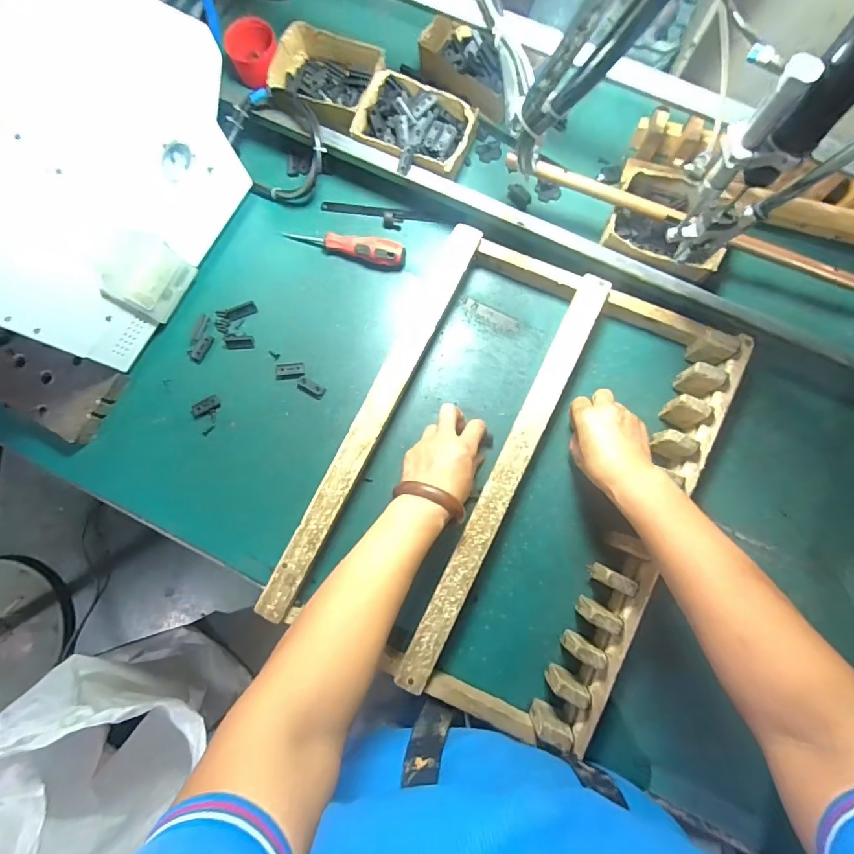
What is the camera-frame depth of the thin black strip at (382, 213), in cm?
61.6
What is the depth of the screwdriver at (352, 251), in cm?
60.4
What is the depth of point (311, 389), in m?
0.587
